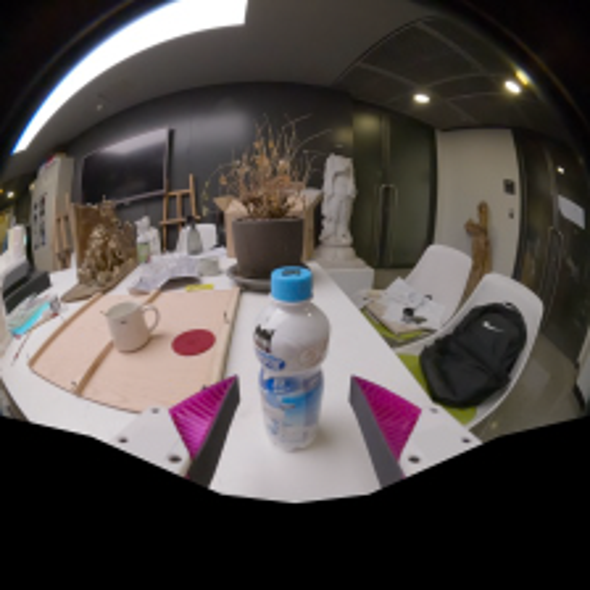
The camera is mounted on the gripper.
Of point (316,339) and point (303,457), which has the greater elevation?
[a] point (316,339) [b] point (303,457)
[a] point (316,339)
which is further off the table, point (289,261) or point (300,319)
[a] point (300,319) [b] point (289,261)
[a] point (300,319)
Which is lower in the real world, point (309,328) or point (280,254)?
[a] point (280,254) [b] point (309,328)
[a] point (280,254)
